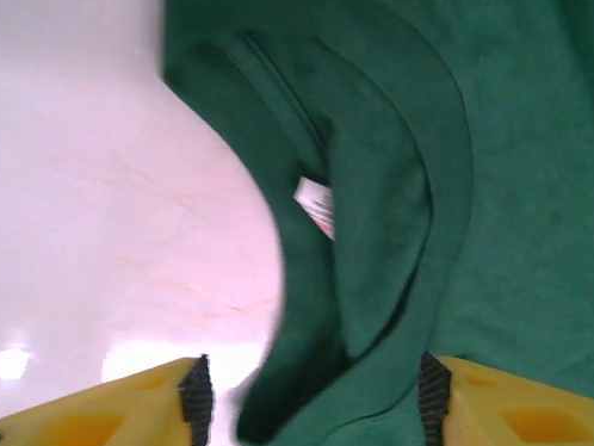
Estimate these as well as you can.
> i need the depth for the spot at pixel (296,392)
0.196 m
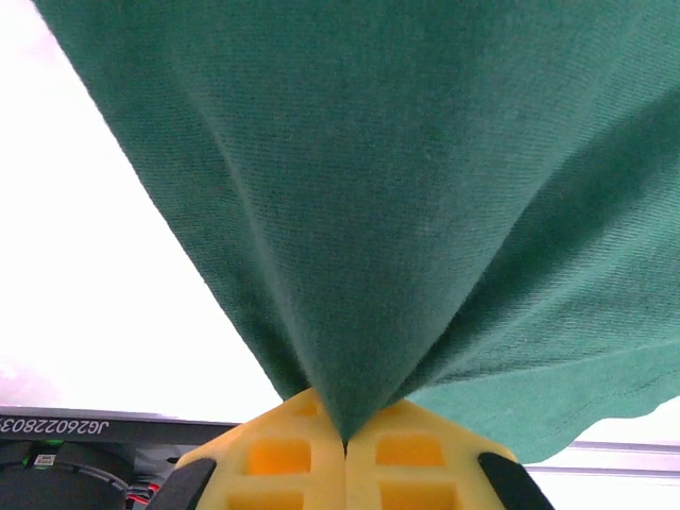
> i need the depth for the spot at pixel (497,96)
0.074 m
